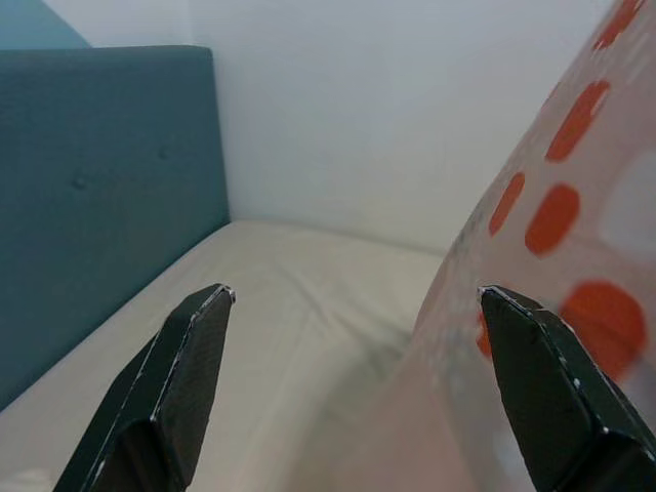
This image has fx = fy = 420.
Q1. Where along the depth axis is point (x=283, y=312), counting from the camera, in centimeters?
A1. About 78.8 centimeters from the camera.

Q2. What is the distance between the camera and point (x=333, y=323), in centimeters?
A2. About 75.9 centimeters.

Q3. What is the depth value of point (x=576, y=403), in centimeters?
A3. The camera is 7.1 centimeters from point (x=576, y=403).

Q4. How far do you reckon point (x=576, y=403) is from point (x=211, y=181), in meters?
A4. Roughly 0.981 meters in a straight line.

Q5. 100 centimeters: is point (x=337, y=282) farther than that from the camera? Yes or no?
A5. no

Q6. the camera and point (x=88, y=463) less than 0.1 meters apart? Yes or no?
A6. yes

